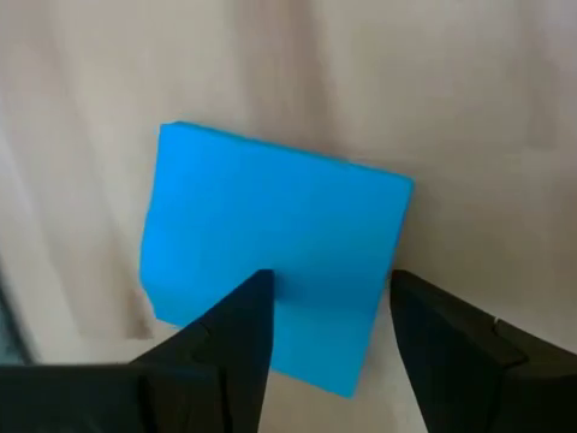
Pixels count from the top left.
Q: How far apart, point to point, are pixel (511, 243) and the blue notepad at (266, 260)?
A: Somewhere around 6.5 cm.
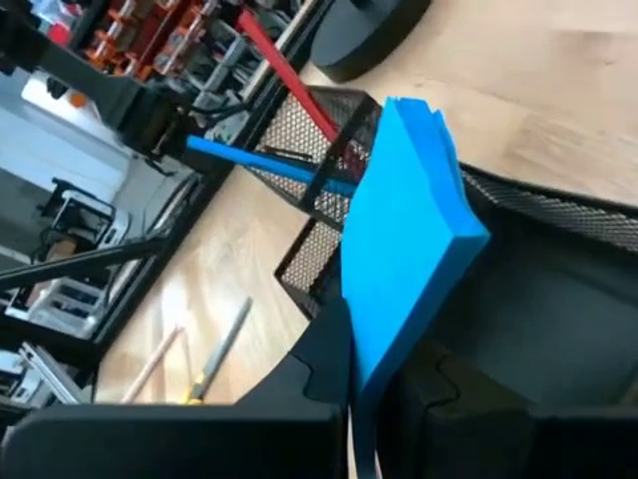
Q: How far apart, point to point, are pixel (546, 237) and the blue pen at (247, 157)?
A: Somewhere around 15.4 cm.
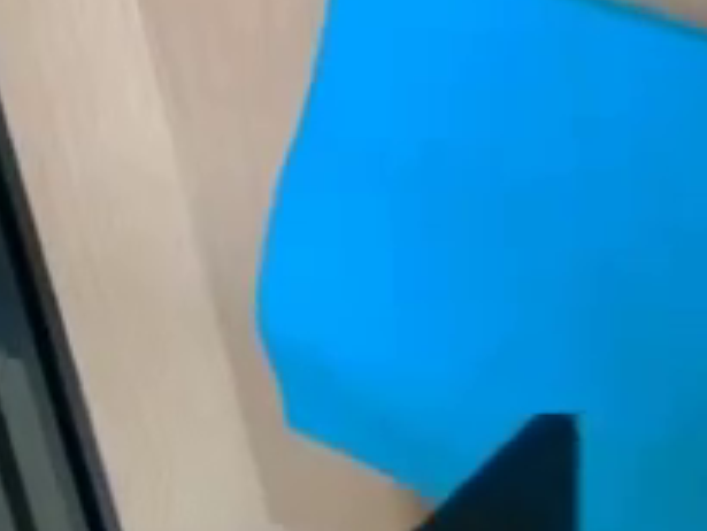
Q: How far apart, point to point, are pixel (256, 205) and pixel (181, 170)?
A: Somewhere around 1.7 cm.
